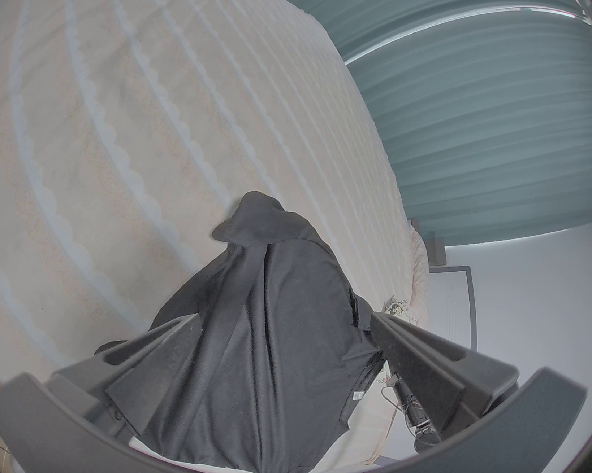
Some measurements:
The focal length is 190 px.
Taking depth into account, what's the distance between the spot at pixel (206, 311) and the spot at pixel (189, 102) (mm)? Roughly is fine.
~243 millimeters

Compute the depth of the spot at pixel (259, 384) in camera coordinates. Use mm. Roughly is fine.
~208 millimeters

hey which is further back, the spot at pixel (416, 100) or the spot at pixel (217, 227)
the spot at pixel (416, 100)

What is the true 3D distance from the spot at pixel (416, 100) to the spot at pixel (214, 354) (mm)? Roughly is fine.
~1612 millimeters

